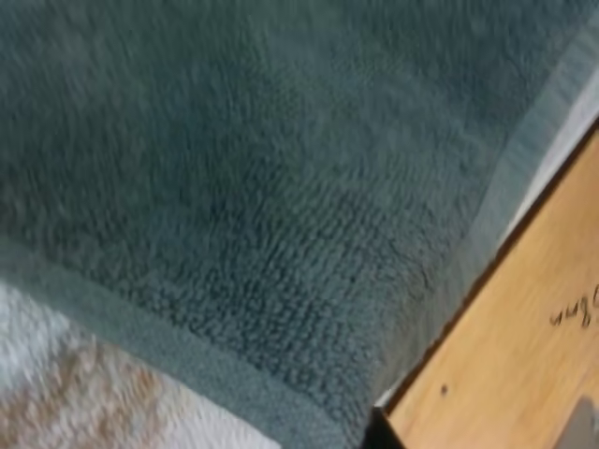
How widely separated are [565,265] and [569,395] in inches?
2.79

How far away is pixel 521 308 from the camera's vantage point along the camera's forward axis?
0.289 m

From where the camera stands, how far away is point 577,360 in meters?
0.315

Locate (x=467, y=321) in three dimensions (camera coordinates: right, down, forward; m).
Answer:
(0.072, 0.041, 0.267)

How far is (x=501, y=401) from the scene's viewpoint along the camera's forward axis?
28.0 centimetres

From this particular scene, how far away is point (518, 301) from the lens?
0.942ft

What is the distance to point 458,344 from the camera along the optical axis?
0.263 m

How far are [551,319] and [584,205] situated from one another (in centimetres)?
6.8

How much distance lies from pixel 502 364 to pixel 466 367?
0.084 feet

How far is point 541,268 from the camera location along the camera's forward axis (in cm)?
29.7

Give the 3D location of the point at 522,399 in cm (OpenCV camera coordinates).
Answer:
(10.6, 8.3, 28.9)

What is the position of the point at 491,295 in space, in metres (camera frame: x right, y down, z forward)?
(0.087, 0.029, 0.276)

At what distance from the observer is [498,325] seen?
0.279 meters

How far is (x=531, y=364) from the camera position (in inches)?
11.54

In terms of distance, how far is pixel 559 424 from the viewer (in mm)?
307

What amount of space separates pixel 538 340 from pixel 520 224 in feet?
0.202
